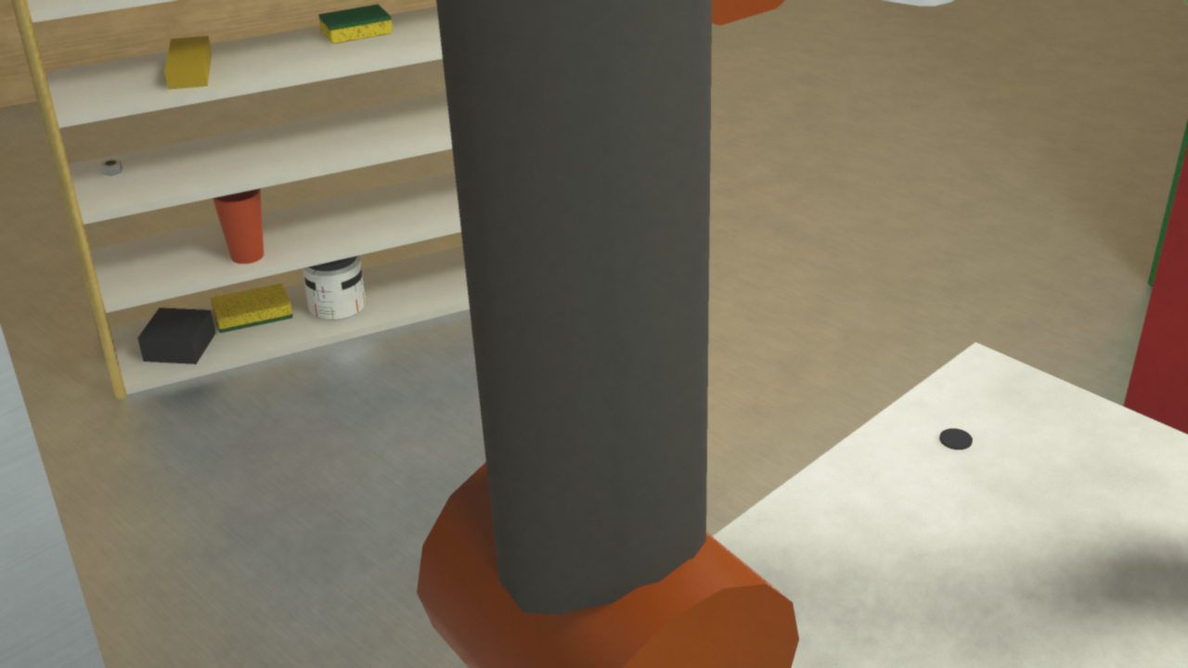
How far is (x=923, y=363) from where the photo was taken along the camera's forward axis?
199.1 cm

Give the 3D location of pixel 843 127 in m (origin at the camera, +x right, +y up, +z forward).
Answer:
(0.497, 0.412, 2.687)

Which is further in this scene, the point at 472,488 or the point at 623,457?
the point at 472,488

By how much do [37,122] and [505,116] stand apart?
2.752m

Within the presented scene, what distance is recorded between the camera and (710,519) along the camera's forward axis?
67.24 inches

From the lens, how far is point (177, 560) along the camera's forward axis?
1659 mm

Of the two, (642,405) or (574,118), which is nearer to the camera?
(574,118)

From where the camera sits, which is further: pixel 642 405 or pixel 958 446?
pixel 958 446

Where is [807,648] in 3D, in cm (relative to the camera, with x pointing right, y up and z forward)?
(10.1, -14.8, 63.5)

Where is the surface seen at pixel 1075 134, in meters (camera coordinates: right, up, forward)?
(0.943, 0.390, 2.641)

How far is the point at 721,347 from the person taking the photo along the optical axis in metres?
2.034

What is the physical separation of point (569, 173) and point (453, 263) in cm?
195.4

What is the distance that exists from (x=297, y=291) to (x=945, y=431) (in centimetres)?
155.6

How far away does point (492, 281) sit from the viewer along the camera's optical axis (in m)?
0.320

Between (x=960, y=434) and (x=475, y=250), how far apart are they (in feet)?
1.672

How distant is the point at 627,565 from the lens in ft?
1.188

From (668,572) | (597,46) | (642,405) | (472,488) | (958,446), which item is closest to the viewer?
(597,46)

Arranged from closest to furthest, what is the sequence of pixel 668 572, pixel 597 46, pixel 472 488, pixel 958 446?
pixel 597 46 → pixel 668 572 → pixel 472 488 → pixel 958 446

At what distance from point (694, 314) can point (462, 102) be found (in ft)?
0.258

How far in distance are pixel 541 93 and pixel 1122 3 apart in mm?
3327

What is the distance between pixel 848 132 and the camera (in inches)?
105.05

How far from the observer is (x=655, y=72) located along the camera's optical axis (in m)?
0.287

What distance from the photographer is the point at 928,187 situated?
2.462m
